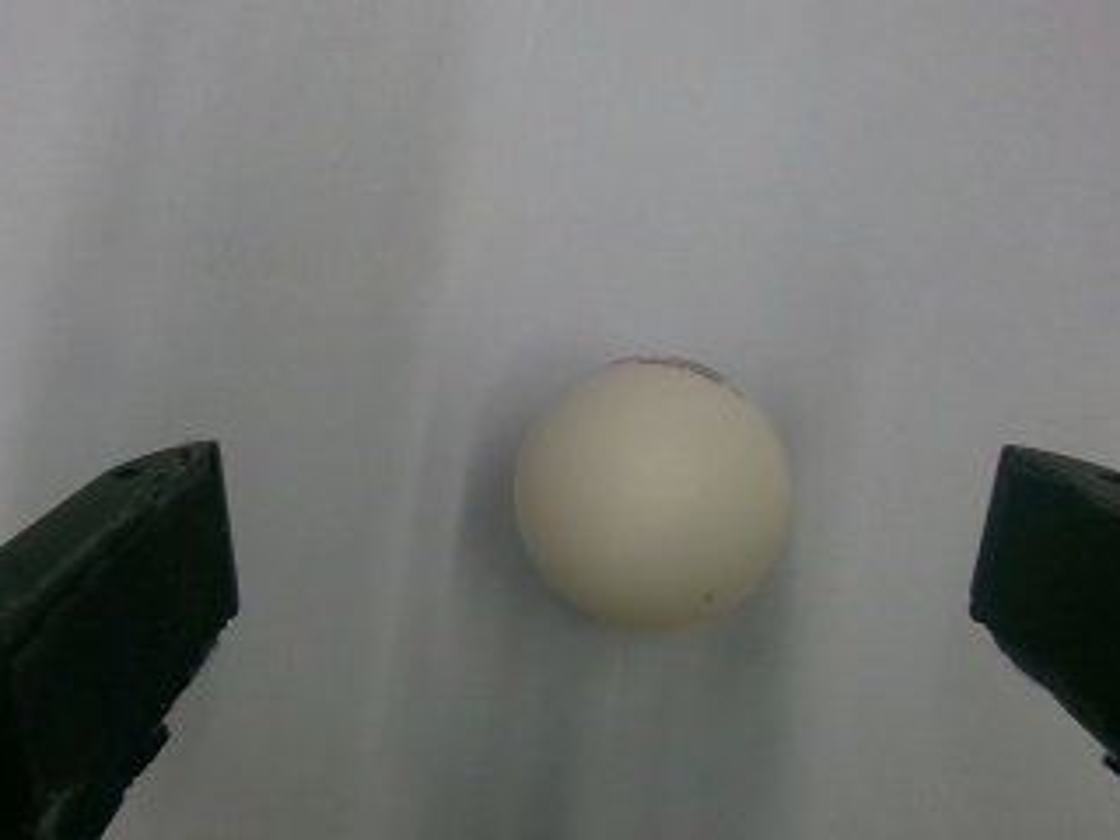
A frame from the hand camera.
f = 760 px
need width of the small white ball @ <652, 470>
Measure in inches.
1.5in
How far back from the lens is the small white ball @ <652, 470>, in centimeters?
Its depth is about 9.5cm.
